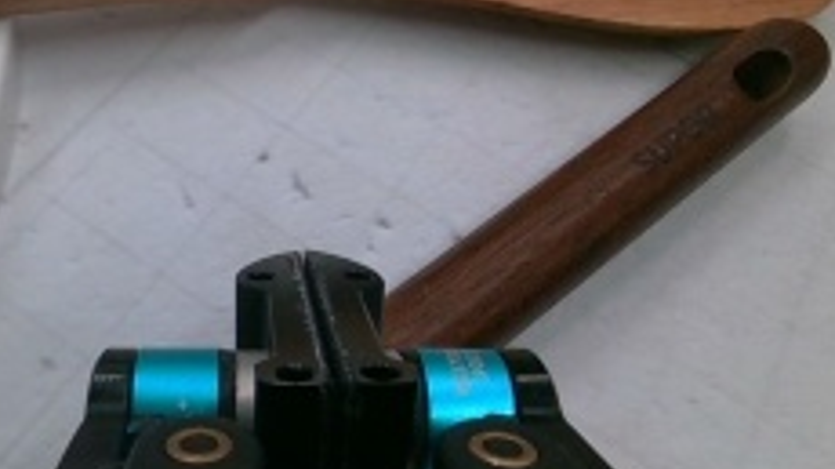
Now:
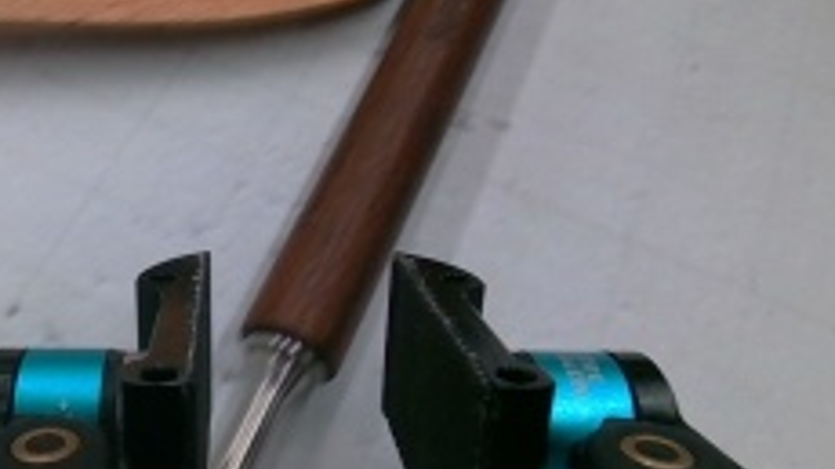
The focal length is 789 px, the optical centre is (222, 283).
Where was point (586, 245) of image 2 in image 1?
[801, 177]
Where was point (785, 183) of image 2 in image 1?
out of view
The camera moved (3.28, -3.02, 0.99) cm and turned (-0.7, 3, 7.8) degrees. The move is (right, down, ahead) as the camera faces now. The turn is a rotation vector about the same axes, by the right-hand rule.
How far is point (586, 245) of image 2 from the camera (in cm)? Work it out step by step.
Match in image 1: (801, 177)
Lens distortion: small
Without the rotation = (801, 177) rotated by (0.7, -3, -7.8) degrees = (722, 99)
Parallax in y = 99 - 245 = -146 px
Pixels from centre = 99 - 283 = -184 px
Depth = (focal length * move down - pixels from centre * move ahead) / parallax = (789 * (-3.02) - (-184) * 0.99) / (-146) = (-2382.78 - (-182.16)) / (-146) = -2200.62 / (-146) = 15.1 cm
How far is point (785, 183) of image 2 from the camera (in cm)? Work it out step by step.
Match in image 1: out of view, so can't triangulate
Estimated depth ≈ 15.8 cm
